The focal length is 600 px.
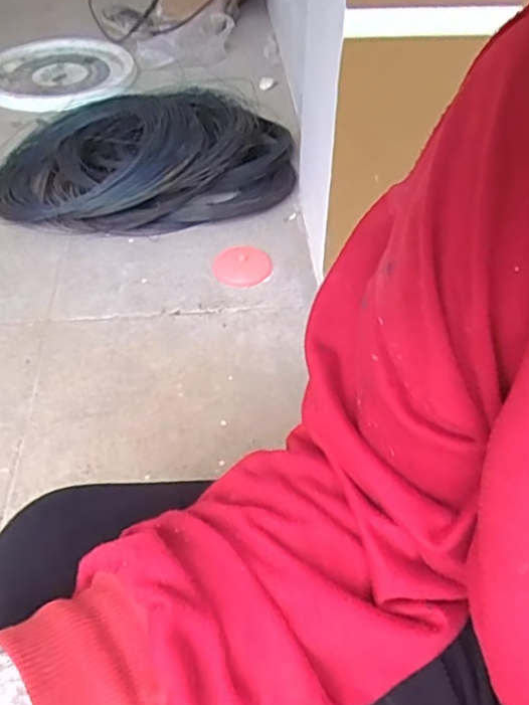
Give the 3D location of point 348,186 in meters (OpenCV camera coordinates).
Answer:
(0.097, -0.191, 0.690)

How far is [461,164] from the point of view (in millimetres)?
216

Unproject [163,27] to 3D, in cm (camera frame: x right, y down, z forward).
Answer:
(-21.7, -69.6, 127.6)

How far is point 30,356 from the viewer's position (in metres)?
0.694

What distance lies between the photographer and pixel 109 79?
1.196m

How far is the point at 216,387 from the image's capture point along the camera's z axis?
676 millimetres

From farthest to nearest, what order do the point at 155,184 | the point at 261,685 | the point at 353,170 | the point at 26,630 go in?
1. the point at 155,184
2. the point at 353,170
3. the point at 261,685
4. the point at 26,630

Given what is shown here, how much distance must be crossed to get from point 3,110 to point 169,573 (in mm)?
1049

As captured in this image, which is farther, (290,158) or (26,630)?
(290,158)

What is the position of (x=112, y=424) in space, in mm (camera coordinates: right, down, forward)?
(-160, 76, 638)

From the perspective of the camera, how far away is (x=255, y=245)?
33.16 inches

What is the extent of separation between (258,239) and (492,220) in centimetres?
66.2

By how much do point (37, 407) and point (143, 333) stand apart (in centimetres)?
15.1

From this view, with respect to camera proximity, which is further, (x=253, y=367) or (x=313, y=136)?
(x=313, y=136)

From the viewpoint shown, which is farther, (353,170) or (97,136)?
(97,136)

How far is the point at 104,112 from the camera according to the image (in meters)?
0.963

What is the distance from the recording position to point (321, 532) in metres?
0.302

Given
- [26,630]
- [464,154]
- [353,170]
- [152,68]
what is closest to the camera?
[464,154]

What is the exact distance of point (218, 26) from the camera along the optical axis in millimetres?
1393

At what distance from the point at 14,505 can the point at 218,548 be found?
0.369m

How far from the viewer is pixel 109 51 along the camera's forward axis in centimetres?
117.9

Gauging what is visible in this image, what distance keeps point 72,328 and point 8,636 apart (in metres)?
0.518

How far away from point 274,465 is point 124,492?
11.3 centimetres
